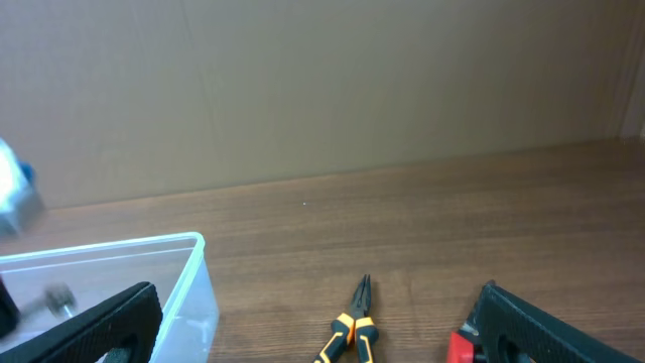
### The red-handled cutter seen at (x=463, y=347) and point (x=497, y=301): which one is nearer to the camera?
point (x=497, y=301)

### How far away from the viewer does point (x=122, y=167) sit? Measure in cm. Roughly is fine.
65 centimetres

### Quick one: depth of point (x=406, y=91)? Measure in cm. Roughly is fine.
57 centimetres

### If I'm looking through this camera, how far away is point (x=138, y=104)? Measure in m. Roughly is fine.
0.59 metres

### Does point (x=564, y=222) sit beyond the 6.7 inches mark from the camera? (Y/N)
Y

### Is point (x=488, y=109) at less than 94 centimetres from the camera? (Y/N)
Y

